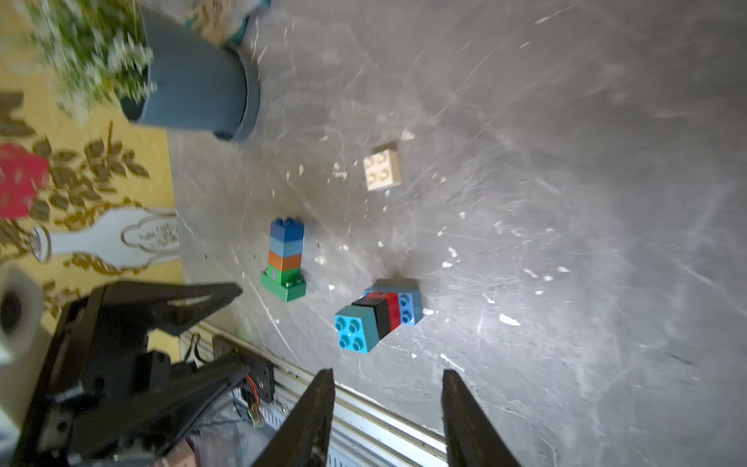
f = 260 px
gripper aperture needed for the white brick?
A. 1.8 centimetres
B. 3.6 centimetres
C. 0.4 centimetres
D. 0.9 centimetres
B
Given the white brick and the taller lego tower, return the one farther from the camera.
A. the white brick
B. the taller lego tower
B
